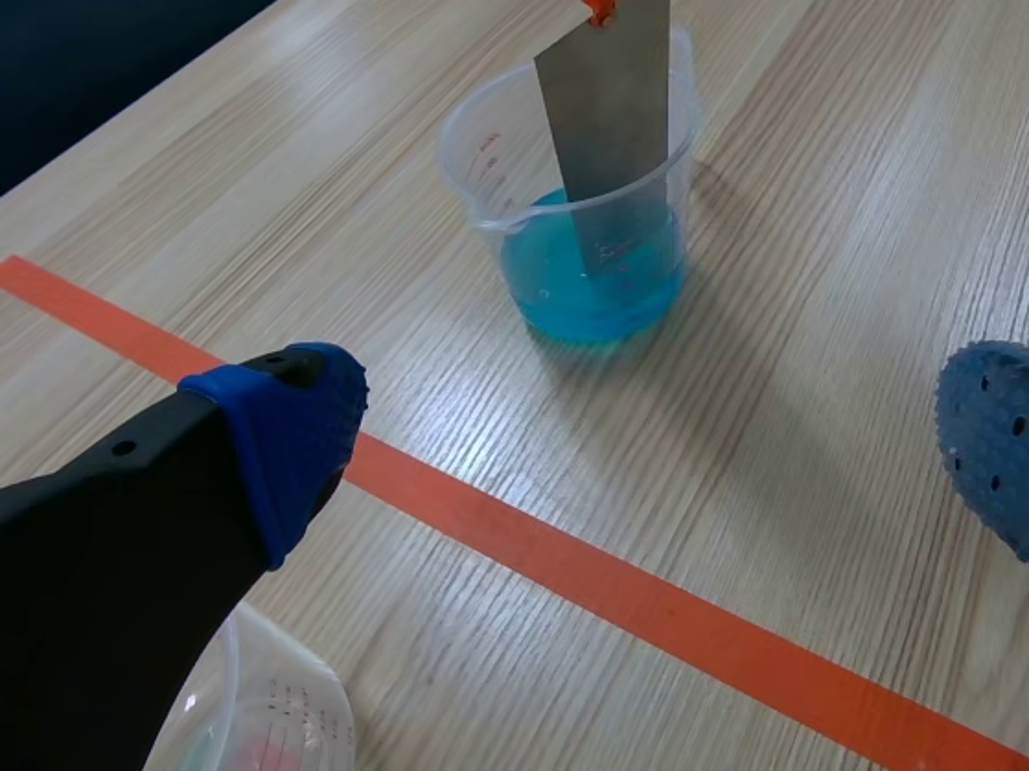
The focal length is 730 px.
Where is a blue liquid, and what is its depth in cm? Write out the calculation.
Pixel: (575, 306)
Edge pixels: (508, 281), (682, 272)
Size in the image = sqrt((682 - 508)^2 + (281 - 272)^2) = 174 px
Physical size: about 7.0 cm
Depth = focal length * physical size / size in the image = 730 * 7.0 / 174 = 29.4 cm
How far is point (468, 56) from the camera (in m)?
0.463
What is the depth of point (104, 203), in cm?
42.6
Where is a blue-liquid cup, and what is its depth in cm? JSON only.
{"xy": [497, 153], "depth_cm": 29.0}
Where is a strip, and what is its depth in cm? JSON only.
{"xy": [866, 716], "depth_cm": 20.2}
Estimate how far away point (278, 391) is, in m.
0.090
